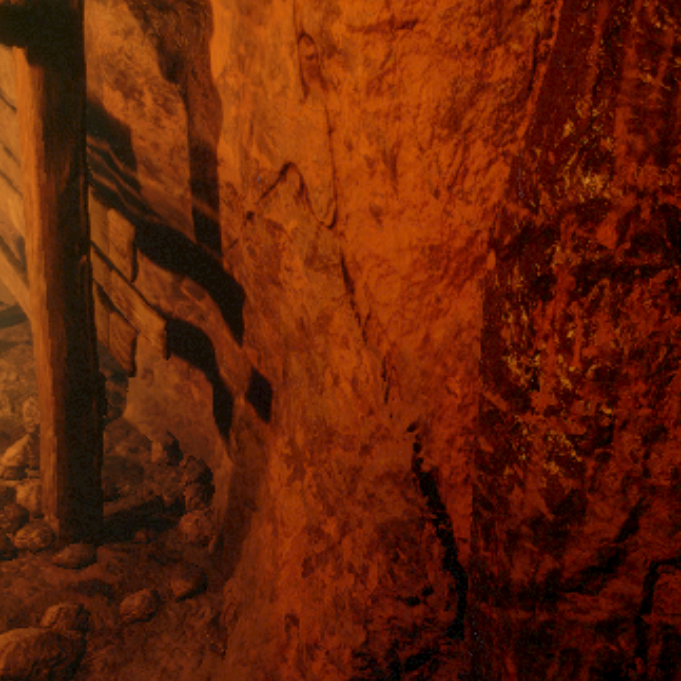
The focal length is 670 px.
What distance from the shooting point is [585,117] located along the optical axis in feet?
4.73

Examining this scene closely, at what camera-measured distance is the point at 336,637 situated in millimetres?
2461

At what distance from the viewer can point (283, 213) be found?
2.89 metres

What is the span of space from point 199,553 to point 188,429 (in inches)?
42.1

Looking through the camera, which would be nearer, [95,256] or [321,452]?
[321,452]

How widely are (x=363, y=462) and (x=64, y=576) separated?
233cm

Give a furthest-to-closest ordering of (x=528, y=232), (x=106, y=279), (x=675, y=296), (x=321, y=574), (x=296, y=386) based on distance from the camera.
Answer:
1. (x=106, y=279)
2. (x=296, y=386)
3. (x=321, y=574)
4. (x=528, y=232)
5. (x=675, y=296)

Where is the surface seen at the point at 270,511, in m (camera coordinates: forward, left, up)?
(3.34, 0.32, -0.85)

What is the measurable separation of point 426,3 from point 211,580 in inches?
130

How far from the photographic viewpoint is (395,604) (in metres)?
2.21

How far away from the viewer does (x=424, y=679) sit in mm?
2216

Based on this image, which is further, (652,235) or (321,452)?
(321,452)

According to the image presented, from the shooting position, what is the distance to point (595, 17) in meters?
1.42

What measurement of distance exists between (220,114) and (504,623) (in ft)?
8.58

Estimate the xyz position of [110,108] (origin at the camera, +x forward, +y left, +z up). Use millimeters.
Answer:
(4095, 1160, 1186)

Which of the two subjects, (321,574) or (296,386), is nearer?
(321,574)

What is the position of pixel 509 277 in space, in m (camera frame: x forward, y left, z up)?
(1.68, -0.43, 0.15)

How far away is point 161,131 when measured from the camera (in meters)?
3.89

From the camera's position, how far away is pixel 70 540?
13.3ft

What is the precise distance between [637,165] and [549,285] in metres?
0.33

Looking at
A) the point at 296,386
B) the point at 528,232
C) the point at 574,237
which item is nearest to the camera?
the point at 574,237

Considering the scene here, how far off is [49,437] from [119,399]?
1.86 metres

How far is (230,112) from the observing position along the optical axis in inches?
127
